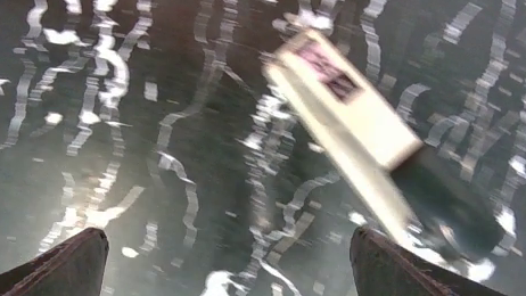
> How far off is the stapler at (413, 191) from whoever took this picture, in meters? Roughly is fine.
approximately 0.21 m
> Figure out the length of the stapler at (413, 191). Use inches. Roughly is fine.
approximately 6 in
